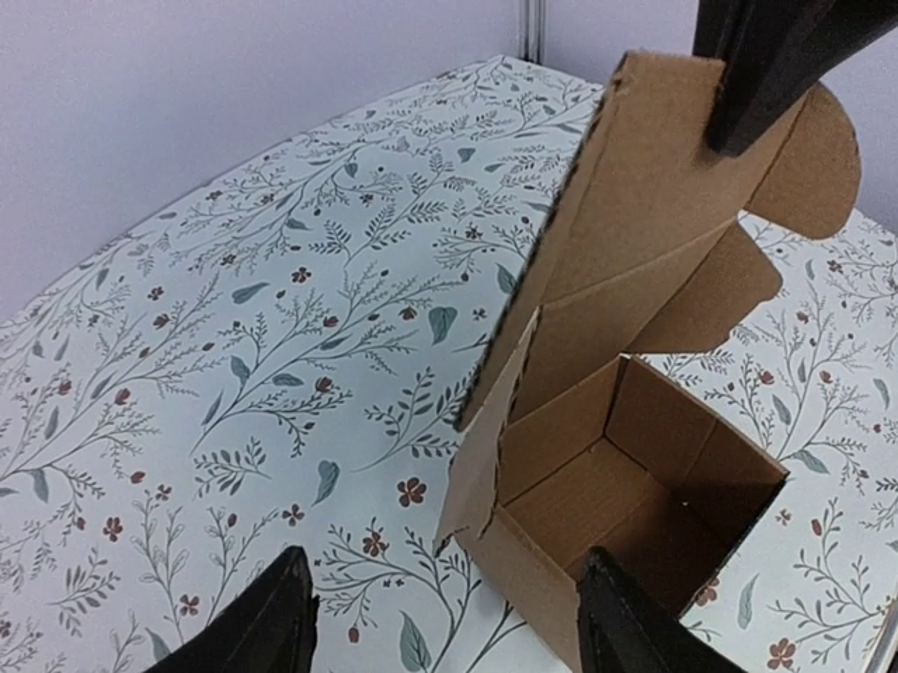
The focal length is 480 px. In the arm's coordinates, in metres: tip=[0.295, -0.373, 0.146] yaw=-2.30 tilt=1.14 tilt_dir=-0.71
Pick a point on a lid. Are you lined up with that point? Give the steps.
Lid: pixel (643, 265)
Where the gripper would land if lowered vertically: (462, 628)
Gap right in the image ≈ 0.054 m
Gap up in the image ≈ 0.072 m
Image right, in the arm's axes = (cos(yaw), sin(yaw)) = (cos(-2.30), sin(-2.30)) = (-0.666, -0.746)
Image up, in the arm's axes = (-sin(yaw), cos(yaw)) = (0.746, -0.666)
Move = gap right × image right + gap up × image up = 0.054 × (-0.666, -0.746) + 0.072 × (0.746, -0.666) = (0.018, -0.088) m
Target = tip + move = (0.295, -0.373) + (0.018, -0.088) = (0.313, -0.461) m
Distance to move = √(0.018² + (-0.088)²) = 0.090 m
Lined up (within 0.02 m)? 0.090 ≥ 0.02, so no
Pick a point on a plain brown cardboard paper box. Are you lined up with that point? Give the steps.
Plain brown cardboard paper box: pixel (584, 452)
Where the gripper would land if lowered vertically: (462, 628)
Gap right in the image ≈ 0.069 m
Gap up in the image ≈ 0.092 m
Image right, in the arm's axes = (cos(yaw), sin(yaw)) = (cos(-2.30), sin(-2.30)) = (-0.666, -0.746)
Image up, in the arm's axes = (-sin(yaw), cos(yaw)) = (0.746, -0.666)
Move = gap right × image right + gap up × image up = 0.069 × (-0.666, -0.746) + 0.092 × (0.746, -0.666) = (0.023, -0.113) m
Target = tip + move = (0.295, -0.373) + (0.023, -0.113) = (0.318, -0.486) m
Distance to move = √(0.023² + (-0.113)²) = 0.115 m
Lined up (within 0.02 m)? 0.115 ≥ 0.02, so no
